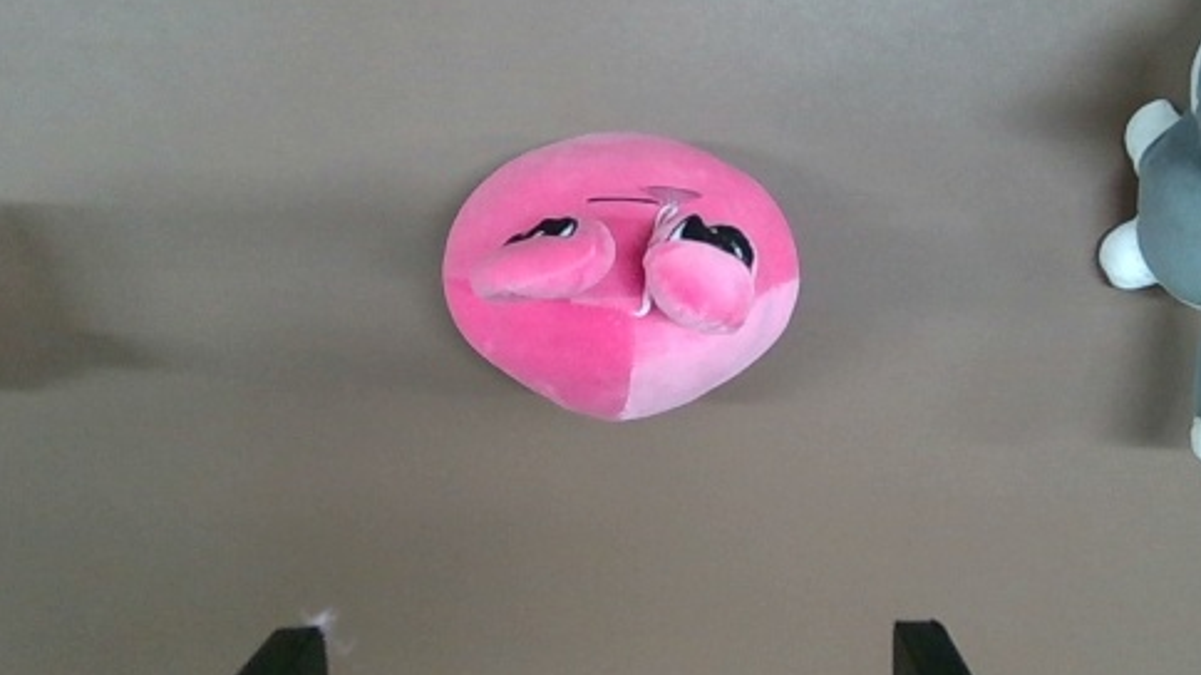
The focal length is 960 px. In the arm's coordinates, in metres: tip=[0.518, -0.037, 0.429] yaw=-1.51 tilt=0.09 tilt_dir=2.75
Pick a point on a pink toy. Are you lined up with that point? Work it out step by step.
Pink toy: at (616, 264)
Spot straight below the gripper: (668, 316)
Gap right in the image ~ -0.023 m
Gap up in the image ~ 0.018 m
Image right, in the arm's axes = (cos(yaw), sin(yaw)) = (cos(-1.51), sin(-1.51)) = (0.061, -0.998)
Image up, in the arm's axes = (-sin(yaw), cos(yaw)) = (0.998, 0.061)
Move = gap right * image right + gap up * image up = -0.023 * (0.061, -0.998) + 0.018 * (0.998, 0.061) = (0.017, 0.024) m
Goal = tip + move = (0.518, -0.037) + (0.017, 0.024) = (0.535, -0.013) m
Length of the move = sqrt(0.017**2 + 0.024**2) = 0.029 m
Lined up (within 0.02 m)? 0.029 >= 0.02, so no
